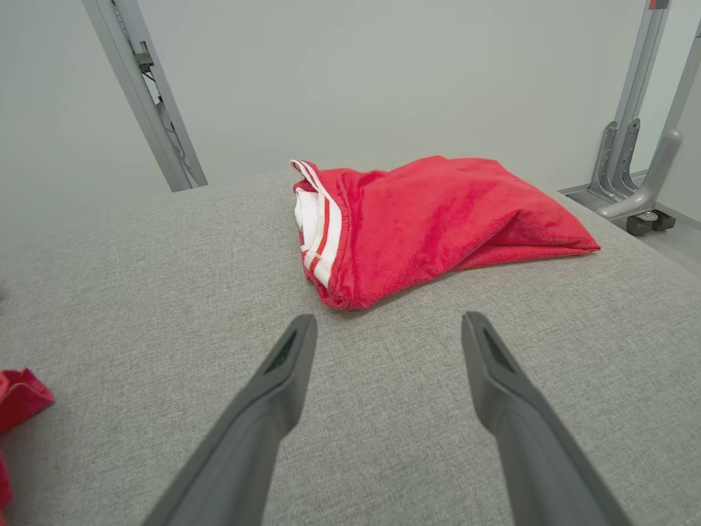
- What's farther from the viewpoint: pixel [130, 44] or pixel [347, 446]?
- pixel [130, 44]
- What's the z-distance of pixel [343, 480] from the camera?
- ~15 cm
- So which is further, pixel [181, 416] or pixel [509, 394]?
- pixel [181, 416]
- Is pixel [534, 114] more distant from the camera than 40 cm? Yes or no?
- yes
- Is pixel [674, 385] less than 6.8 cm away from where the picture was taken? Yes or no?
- no
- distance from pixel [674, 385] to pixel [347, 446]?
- ~17 cm
